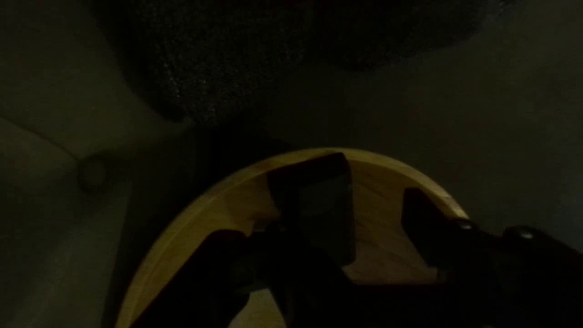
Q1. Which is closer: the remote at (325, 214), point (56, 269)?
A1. point (56, 269)

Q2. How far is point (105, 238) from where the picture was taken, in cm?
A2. 20.7cm

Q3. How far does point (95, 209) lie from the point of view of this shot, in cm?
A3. 19.9cm

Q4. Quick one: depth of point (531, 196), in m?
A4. 0.375m

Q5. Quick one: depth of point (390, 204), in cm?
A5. 30.1cm

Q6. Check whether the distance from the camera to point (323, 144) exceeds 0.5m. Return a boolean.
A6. false

